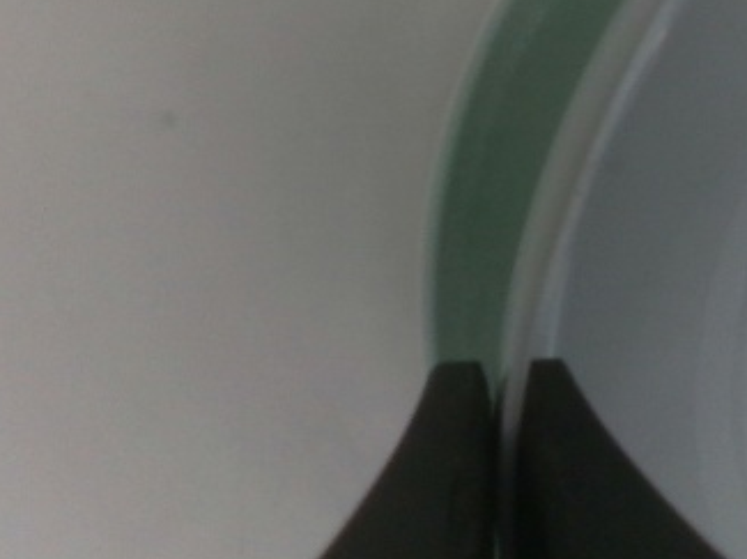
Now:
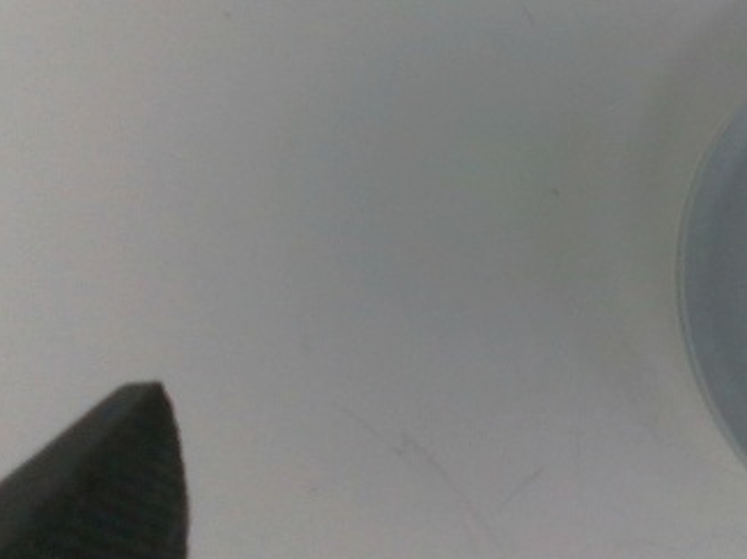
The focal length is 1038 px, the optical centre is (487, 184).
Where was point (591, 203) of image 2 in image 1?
[243, 103]
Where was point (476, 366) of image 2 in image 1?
[2, 463]
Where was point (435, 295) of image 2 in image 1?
out of view
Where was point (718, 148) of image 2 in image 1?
out of view
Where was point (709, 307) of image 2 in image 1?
[479, 301]
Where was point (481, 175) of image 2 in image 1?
out of view
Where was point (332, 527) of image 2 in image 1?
out of view
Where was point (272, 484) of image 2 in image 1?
out of view
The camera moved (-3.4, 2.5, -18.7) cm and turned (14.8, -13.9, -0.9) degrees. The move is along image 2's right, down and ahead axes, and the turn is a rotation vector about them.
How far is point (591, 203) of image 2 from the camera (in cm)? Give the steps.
Same point in image 1: (243, 103)
Lens distortion: small
Without the rotation = (243, 103) rotated by (-14.8, 13.9, 0.9) degrees = (498, 371)
Shift in y = 371 - 203 = 168 px
Pixels from centre = 371 - 184 = 187 px
Depth = (focal length * move down - pixels from centre * move ahead) / shift = (1038 * 2.5 - 187 * (-18.7)) / 168 = (2595 - (-3496.9)) / 168 = 6091.9 / 168 = 36.3 cm
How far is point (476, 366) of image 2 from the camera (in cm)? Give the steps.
Same point in image 1: (2, 463)
Lens distortion: small
Without the rotation = (2, 463) rotated by (-14.8, 13.9, 0.9) degrees = (243, 736)
Shift in y = 736 - 366 = 370 px
Pixels from centre = 736 - 184 = 552 px
Depth = (focal length * move down - pixels from centre * move ahead) / shift = (1038 * 2.5 - 552 * (-18.7)) / 370 = (2595 - (-10322.4)) / 370 = 12917.4 / 370 = 34.9 cm
